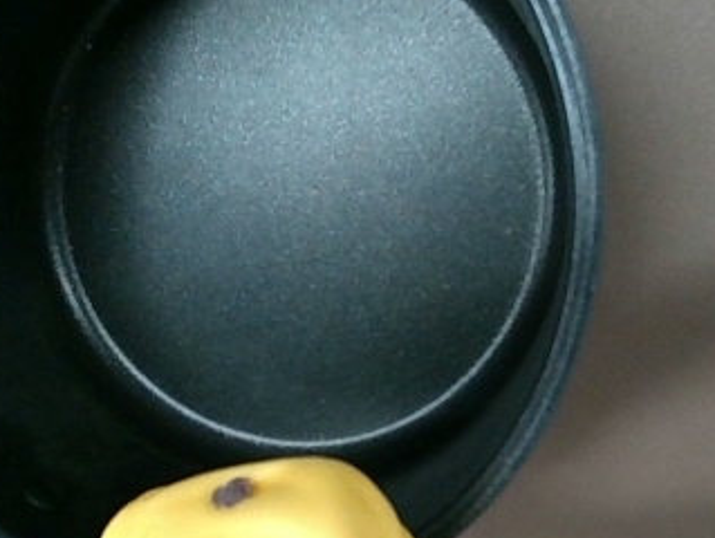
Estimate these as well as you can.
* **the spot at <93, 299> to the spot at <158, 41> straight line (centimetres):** 7.9
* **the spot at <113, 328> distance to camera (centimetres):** 26.3
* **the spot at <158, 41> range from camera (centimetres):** 25.0
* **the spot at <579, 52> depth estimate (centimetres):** 14.5
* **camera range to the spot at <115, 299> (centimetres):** 26.1
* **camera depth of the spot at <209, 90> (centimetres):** 24.8
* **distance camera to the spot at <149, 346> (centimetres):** 26.1
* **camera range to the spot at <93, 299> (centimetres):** 26.3
